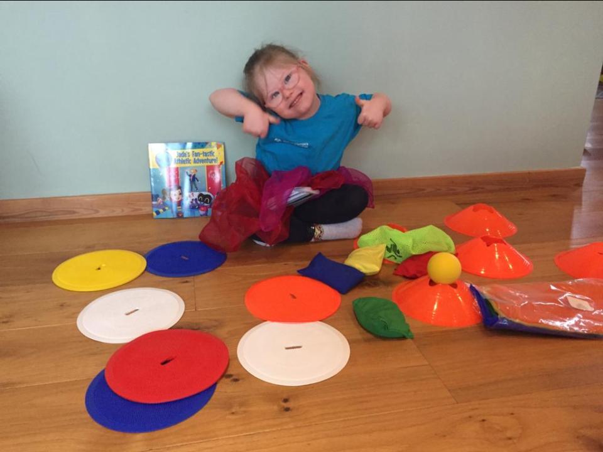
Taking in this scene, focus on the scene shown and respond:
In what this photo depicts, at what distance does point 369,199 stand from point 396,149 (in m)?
0.28

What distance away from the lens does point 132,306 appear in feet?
2.95

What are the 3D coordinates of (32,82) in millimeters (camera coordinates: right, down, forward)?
(-624, -333, 1186)

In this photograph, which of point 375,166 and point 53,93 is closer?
point 53,93

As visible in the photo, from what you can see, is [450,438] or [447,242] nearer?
[450,438]

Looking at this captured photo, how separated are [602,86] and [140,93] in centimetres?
142

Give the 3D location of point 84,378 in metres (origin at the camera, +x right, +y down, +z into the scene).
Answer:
(-0.31, 0.22, 0.73)

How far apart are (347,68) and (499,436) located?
37.4 inches

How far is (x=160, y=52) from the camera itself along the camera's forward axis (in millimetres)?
1205

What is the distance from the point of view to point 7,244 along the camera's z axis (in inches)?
45.9

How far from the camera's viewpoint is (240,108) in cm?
117

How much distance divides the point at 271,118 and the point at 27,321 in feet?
2.14

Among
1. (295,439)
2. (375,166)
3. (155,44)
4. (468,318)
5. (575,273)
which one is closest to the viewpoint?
(295,439)

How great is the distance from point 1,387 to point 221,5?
907 mm

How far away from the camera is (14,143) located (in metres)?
1.23

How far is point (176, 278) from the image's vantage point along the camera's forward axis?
3.30 ft

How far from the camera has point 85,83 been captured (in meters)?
1.20

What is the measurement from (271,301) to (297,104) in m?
0.48

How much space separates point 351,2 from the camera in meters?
1.24

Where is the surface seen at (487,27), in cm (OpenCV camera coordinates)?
(49, -52, 133)

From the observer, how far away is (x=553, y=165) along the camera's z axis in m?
1.55

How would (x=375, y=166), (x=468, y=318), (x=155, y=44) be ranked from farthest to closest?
(x=375, y=166), (x=155, y=44), (x=468, y=318)
